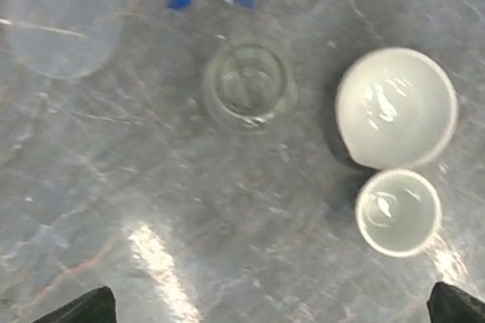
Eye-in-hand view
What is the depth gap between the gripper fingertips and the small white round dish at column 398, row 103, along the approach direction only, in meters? Approximately 0.167 meters.
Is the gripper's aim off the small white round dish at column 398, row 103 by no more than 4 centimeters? No.
